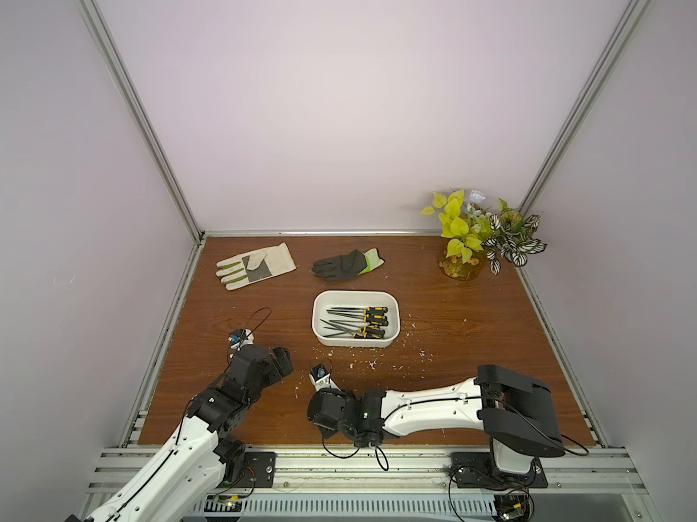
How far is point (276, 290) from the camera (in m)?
1.093
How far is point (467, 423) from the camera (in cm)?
47.1
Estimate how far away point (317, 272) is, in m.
1.111
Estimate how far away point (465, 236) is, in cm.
93.6
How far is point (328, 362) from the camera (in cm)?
73.8
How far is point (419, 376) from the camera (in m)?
0.895
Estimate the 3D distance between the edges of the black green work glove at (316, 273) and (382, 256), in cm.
24.2
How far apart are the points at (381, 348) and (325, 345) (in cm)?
16.2
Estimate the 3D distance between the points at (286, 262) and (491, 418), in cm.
83.8
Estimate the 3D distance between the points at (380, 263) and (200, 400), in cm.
71.7
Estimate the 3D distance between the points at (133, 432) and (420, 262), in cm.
97.5
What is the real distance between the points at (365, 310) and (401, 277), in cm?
19.6
